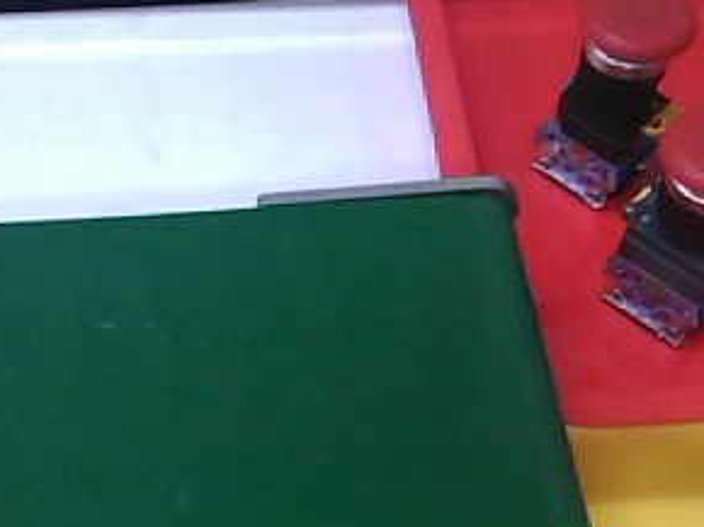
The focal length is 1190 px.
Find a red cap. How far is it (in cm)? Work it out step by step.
Location: (639, 18)
Edge pixels: (583, 20), (695, 20)
Apparent span = 695 - 583 = 112 px
True span: about 3.5 cm
Depth = focal length * true span / apparent span = 1190 * 3.5 / 112 = 37.2 cm
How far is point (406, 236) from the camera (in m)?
0.354
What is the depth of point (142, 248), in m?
0.353
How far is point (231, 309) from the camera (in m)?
0.342
